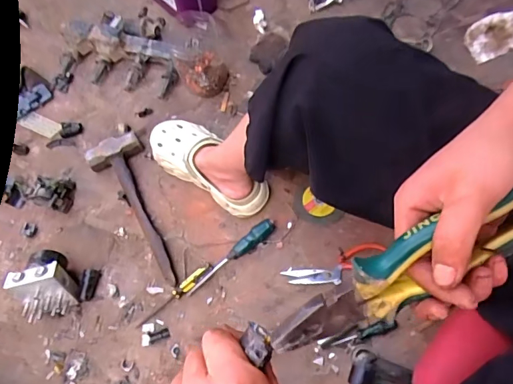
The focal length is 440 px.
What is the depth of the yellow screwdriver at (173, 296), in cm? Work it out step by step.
Opposite edges: (139, 326), (210, 265)
Real span across the view ≈ 16.5 cm
Span in pixels = √((210 - 139)² + (326 - 265)²) = 94 px
Distance = focal length × real span / span in pixels = 440 × 16.5 / 94 = 77.2 cm
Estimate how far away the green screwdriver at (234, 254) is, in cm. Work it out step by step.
Opposite edges: (190, 294), (270, 220)
Real span across the view ≈ 19.7 cm
Span in pixels = √((270 - 190)² + (294 - 220)²) = 109 px
Distance = focal length × real span / span in pixels = 440 × 19.7 / 109 = 79.5 cm
